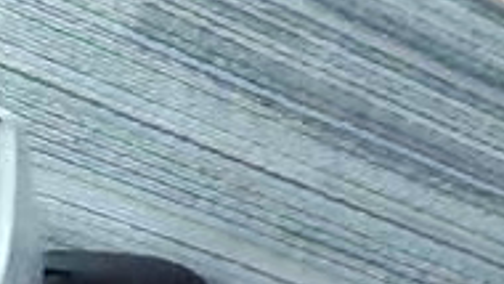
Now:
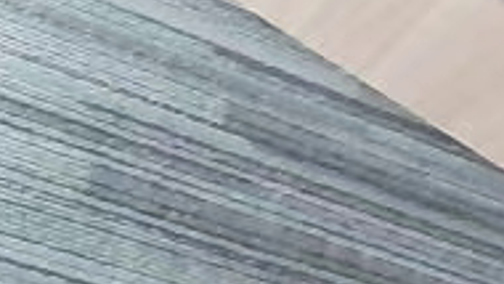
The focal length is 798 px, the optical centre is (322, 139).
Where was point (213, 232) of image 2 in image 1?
[259, 82]
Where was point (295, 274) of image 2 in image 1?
[337, 132]
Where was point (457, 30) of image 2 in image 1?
out of view
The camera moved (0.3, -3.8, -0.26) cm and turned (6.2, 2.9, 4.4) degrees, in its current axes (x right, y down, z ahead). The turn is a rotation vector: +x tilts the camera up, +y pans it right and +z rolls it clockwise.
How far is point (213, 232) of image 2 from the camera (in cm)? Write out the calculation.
In image 1: (259, 82)
Lens distortion: small
With the camera's turn undone = (259, 82) rotated by (-6.2, -2.9, -4.4) degrees = (217, 175)
Disparity in y = 175 - 232 = -57 px
Pixels from centre = 175 - 139 = 36 px
Depth = (focal length × move down - pixels from centre × move ahead) / disparity = (798 × (-3.8) - 36 × (-0.26)) / (-57) = (-3032.4 - (-9.36)) / (-57) = -3023.04 / (-57) = 53.0 cm
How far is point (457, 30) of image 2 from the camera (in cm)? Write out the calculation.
In image 1: out of view, so can't triangulate
Depth ≈ 46.8 cm
